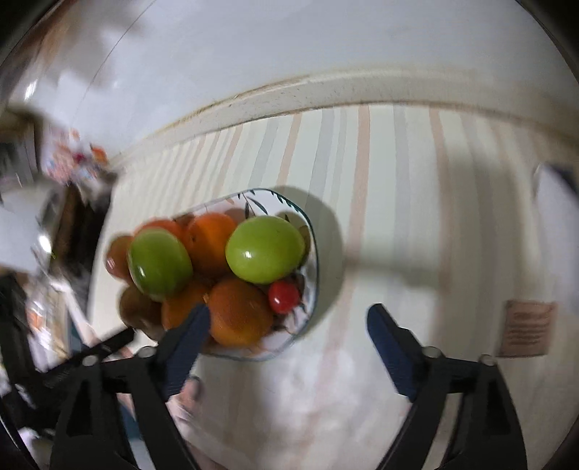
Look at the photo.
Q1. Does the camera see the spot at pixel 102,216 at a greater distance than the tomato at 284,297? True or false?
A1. true

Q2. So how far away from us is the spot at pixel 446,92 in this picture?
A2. 0.151 m

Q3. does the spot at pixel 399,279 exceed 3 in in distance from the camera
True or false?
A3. true

